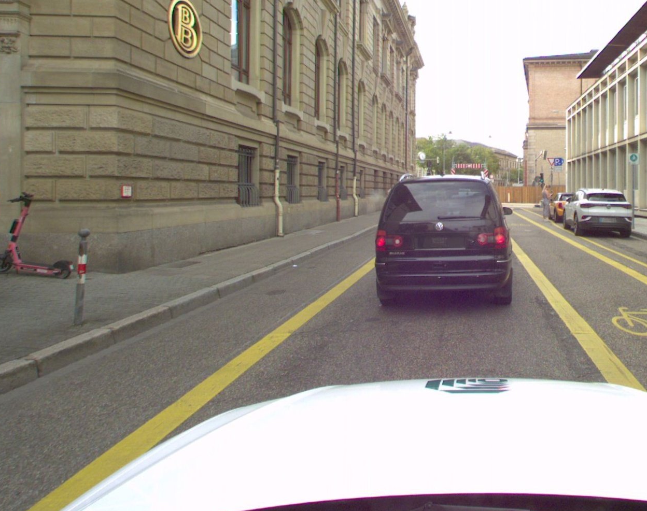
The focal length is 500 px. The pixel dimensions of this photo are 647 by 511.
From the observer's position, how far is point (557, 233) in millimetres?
15777

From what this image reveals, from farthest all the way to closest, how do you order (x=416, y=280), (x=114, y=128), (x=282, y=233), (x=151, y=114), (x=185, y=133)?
(x=282, y=233) > (x=185, y=133) > (x=151, y=114) > (x=114, y=128) > (x=416, y=280)

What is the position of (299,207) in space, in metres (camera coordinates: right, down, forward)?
(-0.68, -1.65, 18.01)

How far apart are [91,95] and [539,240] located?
11.2m

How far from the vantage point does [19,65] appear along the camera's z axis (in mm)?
9395

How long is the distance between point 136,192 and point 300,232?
7.78 meters

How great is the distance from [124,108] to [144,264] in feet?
8.83

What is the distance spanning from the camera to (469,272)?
5728mm

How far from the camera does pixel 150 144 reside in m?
10.2

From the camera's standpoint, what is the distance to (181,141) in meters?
11.1

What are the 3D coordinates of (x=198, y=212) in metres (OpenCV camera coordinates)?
(-2.50, -0.97, 11.80)

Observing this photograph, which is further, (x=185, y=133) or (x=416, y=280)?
(x=185, y=133)

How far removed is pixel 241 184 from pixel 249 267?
14.8ft

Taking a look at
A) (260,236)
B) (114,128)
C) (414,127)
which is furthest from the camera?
(414,127)

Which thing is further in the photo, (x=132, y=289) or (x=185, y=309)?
(x=132, y=289)

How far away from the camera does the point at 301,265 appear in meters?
11.5

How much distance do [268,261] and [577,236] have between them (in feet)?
33.4

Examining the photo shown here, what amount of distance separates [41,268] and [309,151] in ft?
37.3

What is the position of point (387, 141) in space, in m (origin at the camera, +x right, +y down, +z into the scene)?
(4.64, -8.17, 36.23)

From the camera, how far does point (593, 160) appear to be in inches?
1207

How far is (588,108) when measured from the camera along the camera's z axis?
32.0 meters

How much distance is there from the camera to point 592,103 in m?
31.1

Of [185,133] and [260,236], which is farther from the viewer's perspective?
[260,236]
